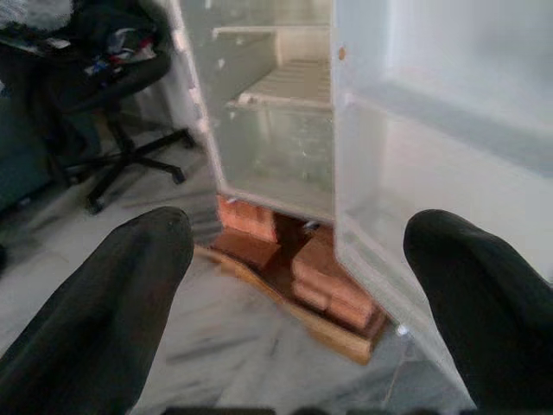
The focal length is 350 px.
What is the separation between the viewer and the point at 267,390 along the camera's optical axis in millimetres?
817

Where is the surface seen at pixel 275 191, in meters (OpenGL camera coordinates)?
(-0.004, 0.045, -0.956)

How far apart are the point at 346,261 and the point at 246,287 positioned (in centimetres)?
45.5

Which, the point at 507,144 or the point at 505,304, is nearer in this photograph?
the point at 505,304

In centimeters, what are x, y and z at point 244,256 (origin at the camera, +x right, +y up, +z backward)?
(-9.4, -14.4, -104.3)

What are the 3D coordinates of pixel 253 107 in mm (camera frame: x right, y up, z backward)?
(-58, 252, -877)

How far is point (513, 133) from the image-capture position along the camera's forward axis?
345 millimetres

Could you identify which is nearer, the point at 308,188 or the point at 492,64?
the point at 492,64

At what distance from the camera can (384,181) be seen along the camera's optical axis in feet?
1.97

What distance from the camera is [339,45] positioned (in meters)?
0.45

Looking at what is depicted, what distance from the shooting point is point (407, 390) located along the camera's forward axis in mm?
774

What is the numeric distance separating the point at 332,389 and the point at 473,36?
746 millimetres

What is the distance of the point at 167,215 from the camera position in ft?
0.30

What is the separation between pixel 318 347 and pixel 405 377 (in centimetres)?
21.1

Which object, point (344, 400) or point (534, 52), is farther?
point (344, 400)

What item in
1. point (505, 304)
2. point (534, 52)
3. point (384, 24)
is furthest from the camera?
point (384, 24)

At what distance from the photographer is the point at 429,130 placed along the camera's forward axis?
1.261 ft

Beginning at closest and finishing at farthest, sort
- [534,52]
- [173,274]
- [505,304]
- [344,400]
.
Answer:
[505,304] → [173,274] → [534,52] → [344,400]

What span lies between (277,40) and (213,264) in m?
0.71

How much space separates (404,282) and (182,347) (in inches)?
25.31

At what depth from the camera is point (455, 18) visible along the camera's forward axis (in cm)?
36.1

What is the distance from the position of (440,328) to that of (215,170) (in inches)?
36.43

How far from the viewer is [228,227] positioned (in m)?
1.15
